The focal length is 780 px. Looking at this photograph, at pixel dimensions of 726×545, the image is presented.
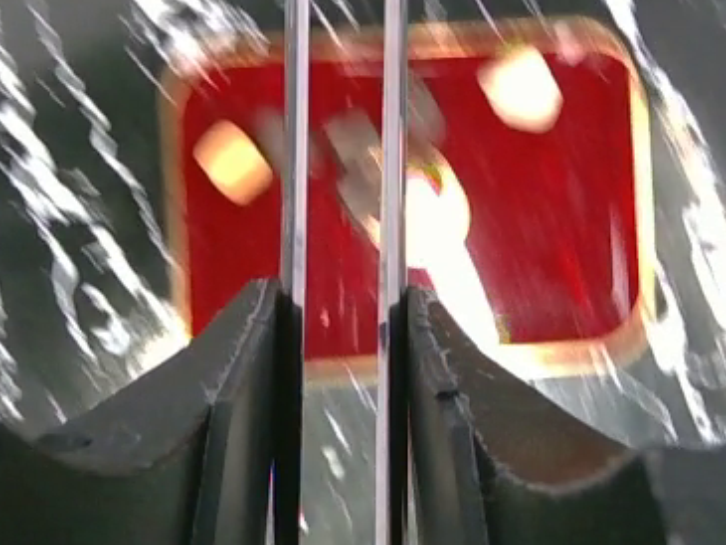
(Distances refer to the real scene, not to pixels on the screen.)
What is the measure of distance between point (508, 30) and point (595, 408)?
0.681 feet

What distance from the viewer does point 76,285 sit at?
1.340ft

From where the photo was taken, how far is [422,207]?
40.8 centimetres

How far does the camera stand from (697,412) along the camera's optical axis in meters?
0.427

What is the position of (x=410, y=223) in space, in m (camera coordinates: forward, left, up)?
(0.408, -0.025, 0.026)

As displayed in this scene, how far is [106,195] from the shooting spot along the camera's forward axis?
0.405 m

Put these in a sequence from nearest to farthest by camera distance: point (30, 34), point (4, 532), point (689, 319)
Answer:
1. point (4, 532)
2. point (30, 34)
3. point (689, 319)

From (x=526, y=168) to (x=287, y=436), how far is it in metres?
0.306

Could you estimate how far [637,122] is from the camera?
405 millimetres

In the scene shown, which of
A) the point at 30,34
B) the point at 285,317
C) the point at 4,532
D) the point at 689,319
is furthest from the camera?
the point at 689,319

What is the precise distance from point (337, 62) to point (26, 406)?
0.800 ft

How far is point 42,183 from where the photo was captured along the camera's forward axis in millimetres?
403

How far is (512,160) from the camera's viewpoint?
16.05 inches

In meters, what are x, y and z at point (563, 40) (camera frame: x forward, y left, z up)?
(0.402, -0.106, 0.123)

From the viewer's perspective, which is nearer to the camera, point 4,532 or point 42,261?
point 4,532

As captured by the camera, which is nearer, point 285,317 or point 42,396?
point 285,317

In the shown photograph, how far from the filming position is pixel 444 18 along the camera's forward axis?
0.403 meters

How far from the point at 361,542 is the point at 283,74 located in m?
0.249

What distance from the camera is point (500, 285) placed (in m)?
0.414

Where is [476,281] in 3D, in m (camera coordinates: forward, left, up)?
(0.413, -0.060, -0.004)

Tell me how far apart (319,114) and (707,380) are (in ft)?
0.830

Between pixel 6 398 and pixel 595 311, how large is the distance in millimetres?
315

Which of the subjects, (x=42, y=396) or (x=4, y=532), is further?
(x=42, y=396)
